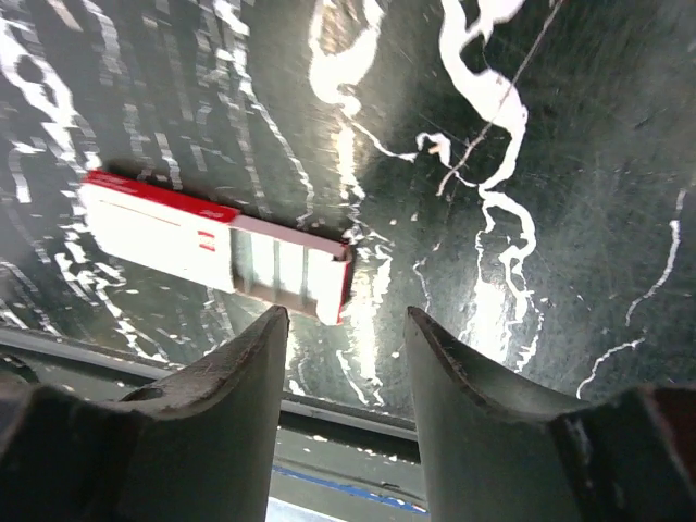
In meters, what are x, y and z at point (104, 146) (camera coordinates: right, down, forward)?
(-0.104, -0.050, 0.177)

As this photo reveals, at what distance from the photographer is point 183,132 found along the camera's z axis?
0.160 m

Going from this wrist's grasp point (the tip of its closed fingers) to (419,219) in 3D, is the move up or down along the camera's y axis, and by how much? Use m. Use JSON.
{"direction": "up", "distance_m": 0.036}

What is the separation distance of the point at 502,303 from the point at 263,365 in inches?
3.89

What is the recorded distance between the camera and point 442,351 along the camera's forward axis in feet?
0.329

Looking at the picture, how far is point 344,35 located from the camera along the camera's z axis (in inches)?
4.78

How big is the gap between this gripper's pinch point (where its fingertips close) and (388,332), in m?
0.050

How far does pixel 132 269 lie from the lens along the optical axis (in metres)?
0.226

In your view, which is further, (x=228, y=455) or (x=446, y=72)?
(x=446, y=72)

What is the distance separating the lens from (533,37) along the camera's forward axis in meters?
0.108

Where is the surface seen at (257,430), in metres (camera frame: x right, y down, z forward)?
(-0.022, 0.039, 0.099)

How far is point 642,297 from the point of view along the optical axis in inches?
5.65

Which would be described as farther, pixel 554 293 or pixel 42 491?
pixel 554 293

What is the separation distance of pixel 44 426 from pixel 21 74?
19.0 centimetres

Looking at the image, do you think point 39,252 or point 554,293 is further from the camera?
point 39,252

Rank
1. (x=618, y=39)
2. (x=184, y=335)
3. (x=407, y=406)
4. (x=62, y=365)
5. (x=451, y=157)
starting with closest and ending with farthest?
1. (x=618, y=39)
2. (x=451, y=157)
3. (x=407, y=406)
4. (x=184, y=335)
5. (x=62, y=365)

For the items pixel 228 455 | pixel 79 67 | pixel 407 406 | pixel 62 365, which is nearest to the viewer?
pixel 228 455

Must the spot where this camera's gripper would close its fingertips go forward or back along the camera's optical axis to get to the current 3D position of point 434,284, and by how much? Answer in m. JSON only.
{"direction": "forward", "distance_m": 0.019}

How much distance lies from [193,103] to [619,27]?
0.131m

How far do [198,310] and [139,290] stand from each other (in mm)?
38

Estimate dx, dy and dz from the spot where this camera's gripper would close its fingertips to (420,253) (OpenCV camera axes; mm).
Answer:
(27, -24, 12)

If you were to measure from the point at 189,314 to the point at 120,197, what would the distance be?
8.2cm

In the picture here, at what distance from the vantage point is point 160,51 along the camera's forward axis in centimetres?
14.2

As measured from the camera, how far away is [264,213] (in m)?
0.173

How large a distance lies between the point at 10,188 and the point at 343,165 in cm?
18.5

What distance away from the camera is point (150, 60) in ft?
0.477

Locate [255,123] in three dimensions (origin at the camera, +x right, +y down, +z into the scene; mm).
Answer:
(-34, -50, 148)
